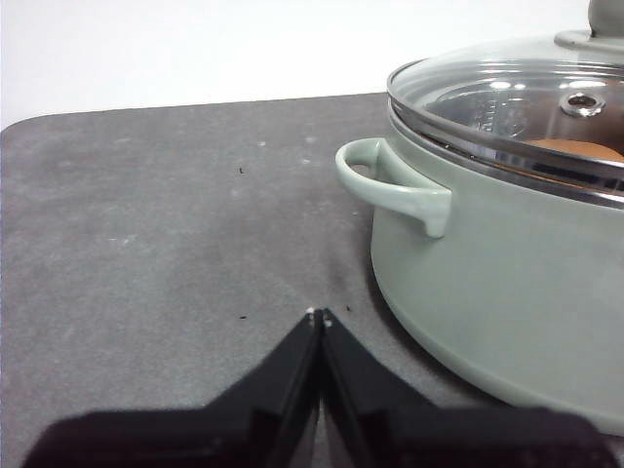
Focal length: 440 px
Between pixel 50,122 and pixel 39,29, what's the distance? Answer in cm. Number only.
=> 13.1
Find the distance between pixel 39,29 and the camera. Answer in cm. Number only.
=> 63.8
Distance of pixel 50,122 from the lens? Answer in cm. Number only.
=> 66.7
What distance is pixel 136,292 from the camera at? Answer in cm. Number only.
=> 32.6
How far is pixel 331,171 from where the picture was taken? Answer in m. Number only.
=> 0.501
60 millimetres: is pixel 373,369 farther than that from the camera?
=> yes
